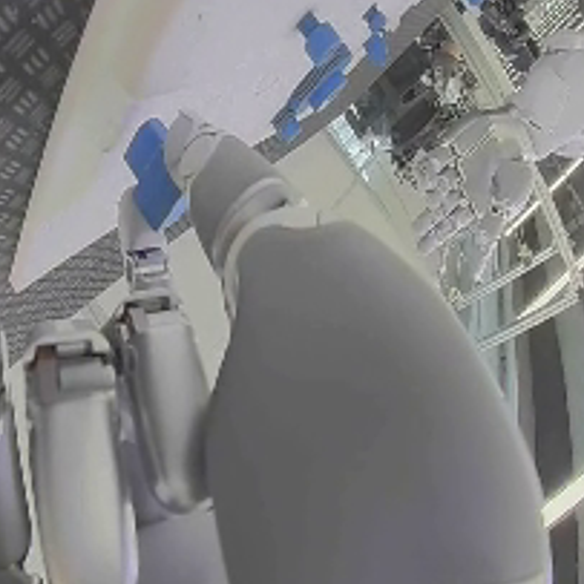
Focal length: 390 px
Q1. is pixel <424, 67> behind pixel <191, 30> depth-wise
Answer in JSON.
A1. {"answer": true}

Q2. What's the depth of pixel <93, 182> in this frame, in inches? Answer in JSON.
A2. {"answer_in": 5.4}

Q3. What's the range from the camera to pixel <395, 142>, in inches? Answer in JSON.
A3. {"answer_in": 75.7}

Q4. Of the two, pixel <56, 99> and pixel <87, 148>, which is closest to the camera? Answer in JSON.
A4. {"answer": "pixel <56, 99>"}

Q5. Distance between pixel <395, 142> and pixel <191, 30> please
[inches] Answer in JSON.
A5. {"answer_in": 78.8}

